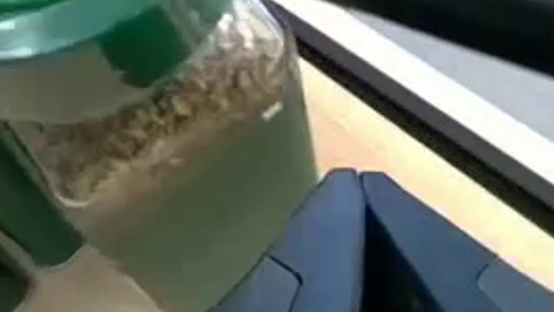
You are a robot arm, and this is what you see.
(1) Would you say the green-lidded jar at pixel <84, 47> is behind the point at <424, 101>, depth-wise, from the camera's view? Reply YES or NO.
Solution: NO.
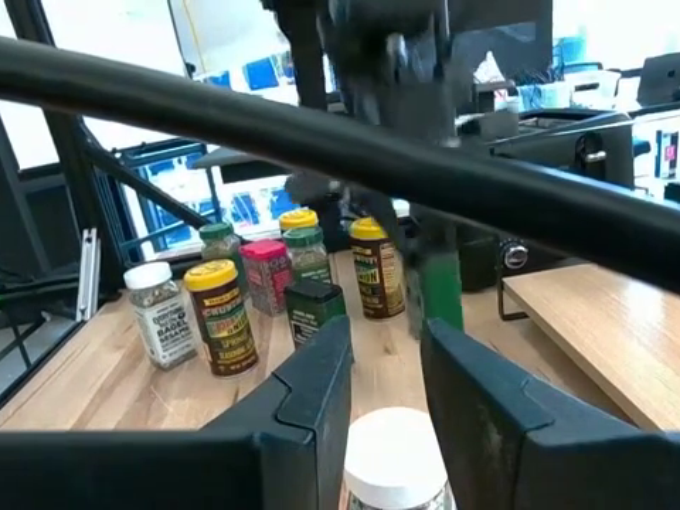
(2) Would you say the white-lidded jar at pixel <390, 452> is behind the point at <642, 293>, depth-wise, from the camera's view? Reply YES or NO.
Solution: NO.
